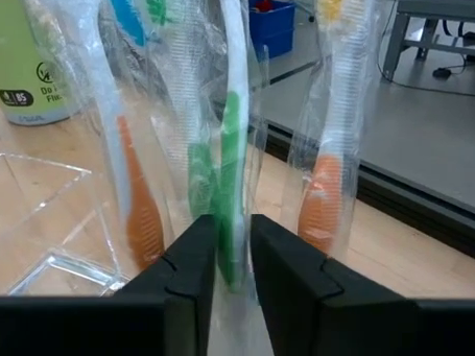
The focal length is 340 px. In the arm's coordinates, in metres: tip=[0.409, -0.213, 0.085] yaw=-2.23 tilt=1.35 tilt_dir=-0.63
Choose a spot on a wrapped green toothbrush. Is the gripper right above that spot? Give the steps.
Wrapped green toothbrush: pixel (229, 137)
Spot straight below the gripper: (231, 226)
Error right in the image ≈ 0.001 m
Error up in the image ≈ 0.005 m
Image right, in the arm's axes = (cos(yaw), sin(yaw)) = (cos(-2.23), sin(-2.23)) = (-0.612, -0.790)
Image up, in the arm's axes = (-sin(yaw), cos(yaw)) = (0.790, -0.612)
Move = error right * image right + error up * image up = 0.001 * (-0.612, -0.790) + 0.005 * (0.790, -0.612) = (0.003, -0.004) m
New position = tip + move = (0.409, -0.213) + (0.003, -0.004) = (0.412, -0.217) m
Distance to move = sqrt(0.003^2 + (-0.004)^2) = 0.005 m
Lined up (within 0.02 m)? 0.005 < 0.02, so yes
